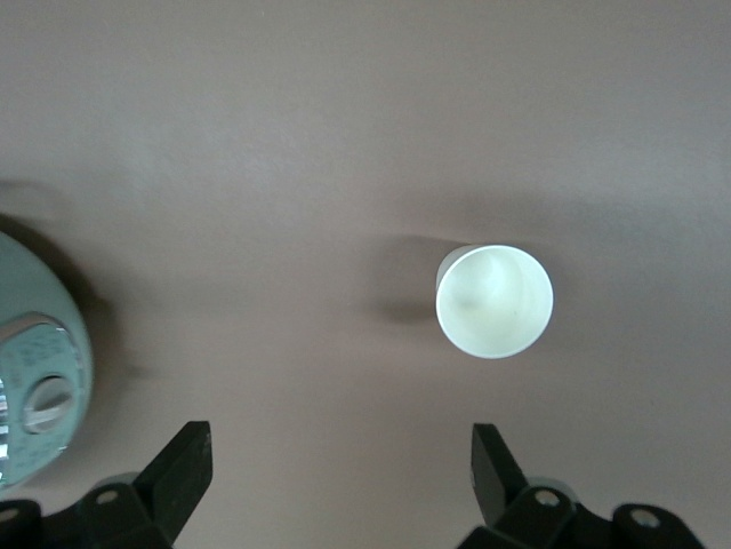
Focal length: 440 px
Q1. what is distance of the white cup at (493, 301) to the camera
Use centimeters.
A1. Somewhere near 37.1 cm.

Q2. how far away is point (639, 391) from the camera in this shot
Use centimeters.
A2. About 39.2 cm from the camera.

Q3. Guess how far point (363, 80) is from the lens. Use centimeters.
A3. Somewhere near 34.5 cm.

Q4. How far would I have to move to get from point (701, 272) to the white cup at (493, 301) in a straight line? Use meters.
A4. About 0.177 m, straight-line.

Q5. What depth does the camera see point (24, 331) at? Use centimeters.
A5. Around 30.7 cm.

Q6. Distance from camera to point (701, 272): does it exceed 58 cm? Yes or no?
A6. No

